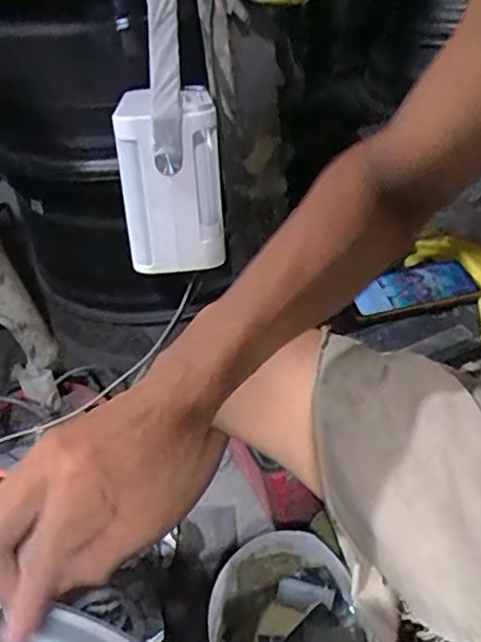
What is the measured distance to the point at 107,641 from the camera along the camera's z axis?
34.4cm

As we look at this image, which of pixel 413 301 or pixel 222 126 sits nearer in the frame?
pixel 222 126

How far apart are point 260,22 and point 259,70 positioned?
47mm

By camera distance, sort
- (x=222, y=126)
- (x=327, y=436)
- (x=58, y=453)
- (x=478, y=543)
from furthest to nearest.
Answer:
(x=222, y=126)
(x=327, y=436)
(x=478, y=543)
(x=58, y=453)

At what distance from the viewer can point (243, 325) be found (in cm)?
38.7

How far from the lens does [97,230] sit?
2.959 feet

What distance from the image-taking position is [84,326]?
1.011 metres

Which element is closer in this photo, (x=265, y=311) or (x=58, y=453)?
(x=58, y=453)

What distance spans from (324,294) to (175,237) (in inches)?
9.15

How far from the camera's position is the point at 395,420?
458 mm

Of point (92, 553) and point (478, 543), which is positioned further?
point (478, 543)

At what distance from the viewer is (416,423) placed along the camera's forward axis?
0.452 m

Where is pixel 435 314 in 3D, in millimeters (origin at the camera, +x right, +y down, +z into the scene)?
(239, -8, 727)

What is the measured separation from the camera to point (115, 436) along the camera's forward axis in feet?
1.083

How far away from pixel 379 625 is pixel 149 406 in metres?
0.316

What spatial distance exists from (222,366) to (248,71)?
1.162 feet

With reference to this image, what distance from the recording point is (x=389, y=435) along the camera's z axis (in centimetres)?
45.7

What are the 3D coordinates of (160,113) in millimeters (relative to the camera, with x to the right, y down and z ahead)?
(-74, -192, 550)

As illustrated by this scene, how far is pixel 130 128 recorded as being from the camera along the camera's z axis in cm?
54.4

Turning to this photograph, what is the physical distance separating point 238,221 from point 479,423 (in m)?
0.377

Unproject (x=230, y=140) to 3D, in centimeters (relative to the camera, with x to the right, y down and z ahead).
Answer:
(-1.1, -18.7, 61.5)

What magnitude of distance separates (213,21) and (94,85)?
373 millimetres

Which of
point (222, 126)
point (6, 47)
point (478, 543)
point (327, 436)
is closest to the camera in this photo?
point (478, 543)
